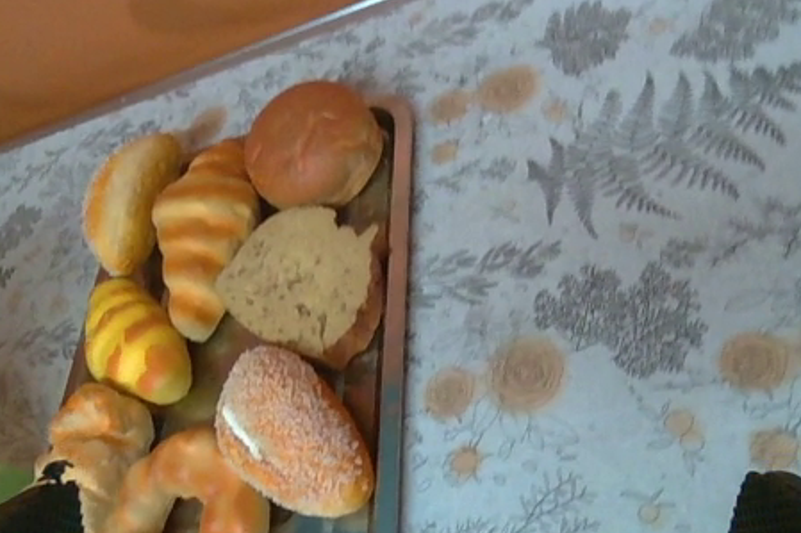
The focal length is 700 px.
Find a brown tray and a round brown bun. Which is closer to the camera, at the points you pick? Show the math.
Brown tray: at (391, 435), depth ≈ 35.9 cm
Round brown bun: at (311, 141), depth ≈ 43.3 cm
Compare the depths: 35.9 < 43.3
Closer to the camera: brown tray
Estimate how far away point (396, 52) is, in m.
0.513
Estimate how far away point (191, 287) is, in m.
0.446
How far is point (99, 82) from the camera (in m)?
0.684
